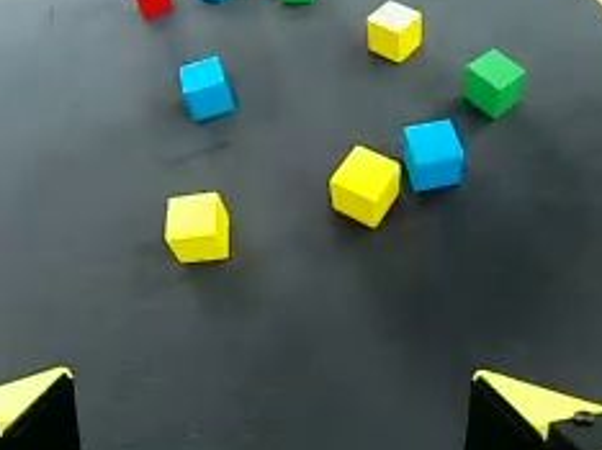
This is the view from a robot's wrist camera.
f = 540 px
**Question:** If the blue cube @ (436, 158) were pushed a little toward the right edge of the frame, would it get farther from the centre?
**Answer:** yes

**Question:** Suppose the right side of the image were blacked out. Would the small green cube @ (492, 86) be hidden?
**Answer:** yes

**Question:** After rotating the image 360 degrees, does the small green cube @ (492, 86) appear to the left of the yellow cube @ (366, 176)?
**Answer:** no

